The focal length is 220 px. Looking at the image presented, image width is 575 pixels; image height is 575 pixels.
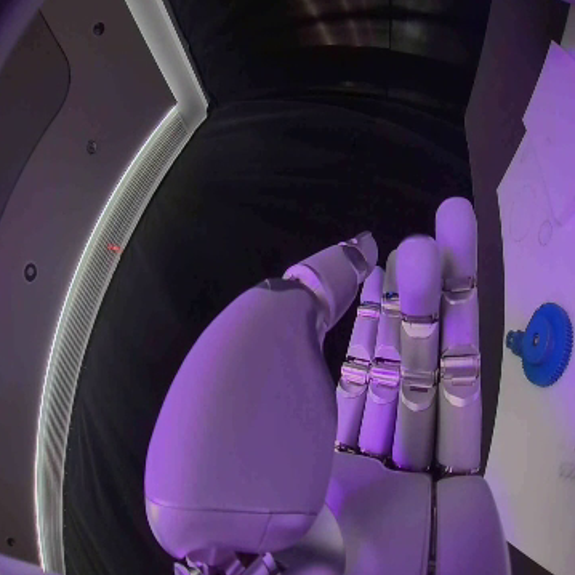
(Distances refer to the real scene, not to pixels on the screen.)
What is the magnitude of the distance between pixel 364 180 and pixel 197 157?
3.176 ft

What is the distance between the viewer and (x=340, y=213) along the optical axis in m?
0.76

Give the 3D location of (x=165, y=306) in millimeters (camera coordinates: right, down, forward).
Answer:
(-519, 52, 859)

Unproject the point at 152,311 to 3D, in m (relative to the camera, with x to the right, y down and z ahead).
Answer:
(-0.598, 0.068, 0.875)

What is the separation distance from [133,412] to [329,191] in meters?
1.08

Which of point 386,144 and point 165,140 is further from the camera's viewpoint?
point 165,140

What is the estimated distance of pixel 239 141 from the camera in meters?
1.11

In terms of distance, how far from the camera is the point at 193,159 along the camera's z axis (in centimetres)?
120.6

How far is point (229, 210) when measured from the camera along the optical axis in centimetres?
92.6

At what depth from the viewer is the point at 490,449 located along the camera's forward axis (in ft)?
0.50

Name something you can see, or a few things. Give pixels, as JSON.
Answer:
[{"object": "blue gear", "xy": [546, 341]}]

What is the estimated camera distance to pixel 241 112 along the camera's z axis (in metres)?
1.25

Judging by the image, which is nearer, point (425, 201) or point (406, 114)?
point (425, 201)

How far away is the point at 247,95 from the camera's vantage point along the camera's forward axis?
128.3 cm

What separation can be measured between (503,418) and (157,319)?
1.07 meters

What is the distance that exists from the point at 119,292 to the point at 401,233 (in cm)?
133.9

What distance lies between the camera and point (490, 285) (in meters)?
0.24
